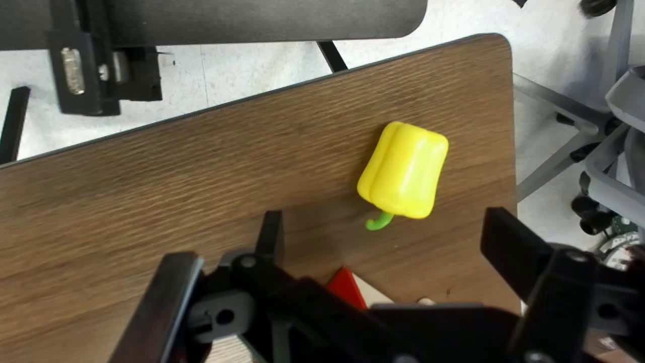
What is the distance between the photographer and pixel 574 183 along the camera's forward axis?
1.197 m

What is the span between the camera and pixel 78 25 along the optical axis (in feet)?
0.588

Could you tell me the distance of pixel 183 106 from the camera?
3.024ft

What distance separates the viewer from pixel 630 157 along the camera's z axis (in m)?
0.696

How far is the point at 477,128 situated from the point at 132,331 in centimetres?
25.8

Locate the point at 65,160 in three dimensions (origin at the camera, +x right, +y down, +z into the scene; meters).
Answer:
(-0.159, -0.014, 0.228)

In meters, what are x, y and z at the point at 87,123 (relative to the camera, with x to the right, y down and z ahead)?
(-0.565, -0.142, 0.885)

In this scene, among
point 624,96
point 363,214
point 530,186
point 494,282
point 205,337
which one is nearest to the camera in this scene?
point 205,337

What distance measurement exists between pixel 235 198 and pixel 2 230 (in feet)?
0.472

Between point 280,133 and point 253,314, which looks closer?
point 253,314

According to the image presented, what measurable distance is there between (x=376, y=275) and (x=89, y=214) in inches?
8.31

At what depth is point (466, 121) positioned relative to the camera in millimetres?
271

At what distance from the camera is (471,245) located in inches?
12.14

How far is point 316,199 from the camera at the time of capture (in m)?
0.268

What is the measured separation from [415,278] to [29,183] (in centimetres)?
28.2

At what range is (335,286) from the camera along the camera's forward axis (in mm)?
278

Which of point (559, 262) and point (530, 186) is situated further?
point (530, 186)

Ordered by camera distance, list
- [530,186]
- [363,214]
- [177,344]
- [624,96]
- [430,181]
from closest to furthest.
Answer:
[177,344], [430,181], [363,214], [624,96], [530,186]

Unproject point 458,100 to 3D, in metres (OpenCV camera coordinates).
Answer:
(0.096, -0.059, 0.265)

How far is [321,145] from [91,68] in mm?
138

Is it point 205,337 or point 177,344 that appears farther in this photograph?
point 205,337

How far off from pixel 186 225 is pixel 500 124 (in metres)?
0.239

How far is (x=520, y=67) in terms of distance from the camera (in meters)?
1.032
